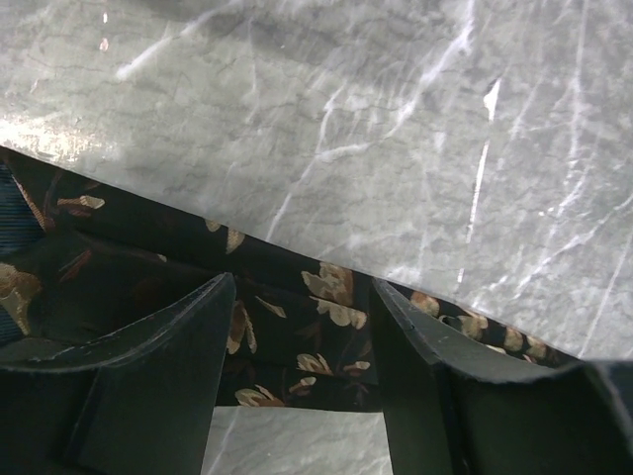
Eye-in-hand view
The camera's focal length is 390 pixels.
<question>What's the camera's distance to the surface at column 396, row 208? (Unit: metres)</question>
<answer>~0.202 metres</answer>
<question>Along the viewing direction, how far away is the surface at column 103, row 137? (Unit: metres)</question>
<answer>~0.135 metres</answer>
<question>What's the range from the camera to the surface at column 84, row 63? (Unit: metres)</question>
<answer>~0.130 metres</answer>
